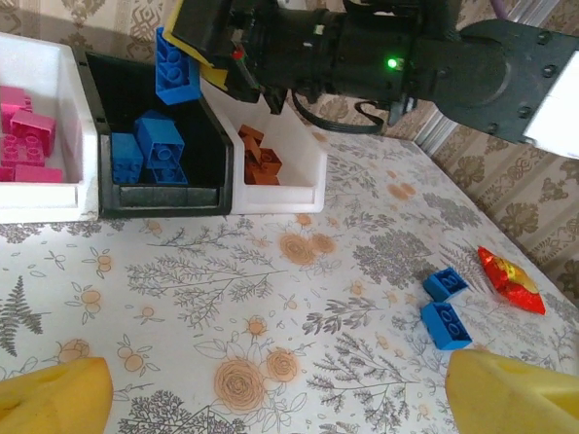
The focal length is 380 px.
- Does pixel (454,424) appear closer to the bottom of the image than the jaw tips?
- yes
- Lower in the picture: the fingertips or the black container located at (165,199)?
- the fingertips
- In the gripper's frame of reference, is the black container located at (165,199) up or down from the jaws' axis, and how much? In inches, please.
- 1.8 in down
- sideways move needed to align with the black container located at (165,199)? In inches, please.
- 3.7 in left
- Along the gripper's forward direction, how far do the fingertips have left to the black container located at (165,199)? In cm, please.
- 24.0 cm
